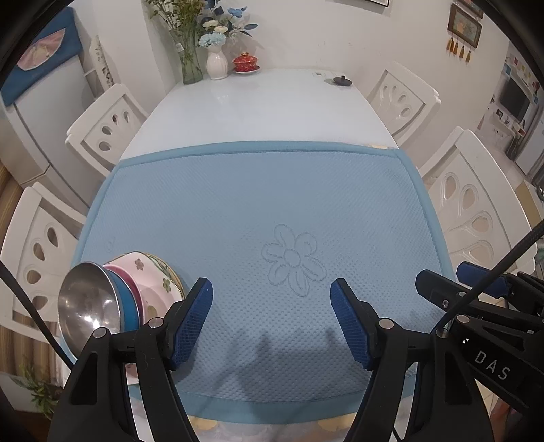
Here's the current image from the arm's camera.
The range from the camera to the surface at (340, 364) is 0.217 meters.
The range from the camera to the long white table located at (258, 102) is 0.549 meters.
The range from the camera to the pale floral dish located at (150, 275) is 0.243 meters.
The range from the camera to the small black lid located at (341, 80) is 0.636 meters.
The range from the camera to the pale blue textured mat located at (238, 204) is 0.344 meters.
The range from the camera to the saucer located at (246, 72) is 0.678 meters.
